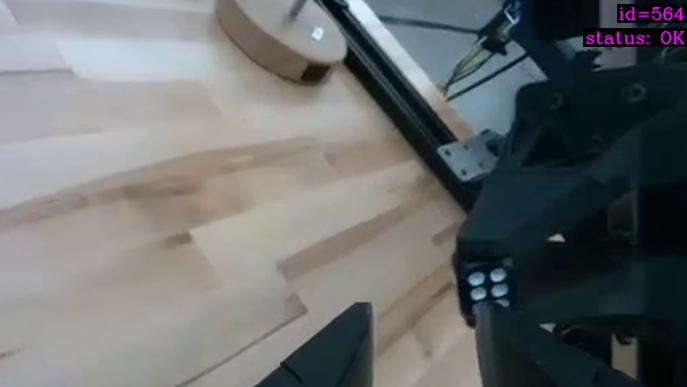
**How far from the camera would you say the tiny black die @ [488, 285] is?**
Approximately 11.1 cm.

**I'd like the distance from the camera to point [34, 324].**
25.0 cm, roughly.

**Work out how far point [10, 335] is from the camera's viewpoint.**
Somewhere near 24.1 cm.

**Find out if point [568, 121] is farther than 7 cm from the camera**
Yes

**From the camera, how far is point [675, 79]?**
I'd say 12.8 cm.

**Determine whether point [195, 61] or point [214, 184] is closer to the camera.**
Point [214, 184].

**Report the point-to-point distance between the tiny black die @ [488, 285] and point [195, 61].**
Roughly 40.8 cm in a straight line.

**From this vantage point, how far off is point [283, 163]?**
Point [283, 163] sits about 43.8 cm away.

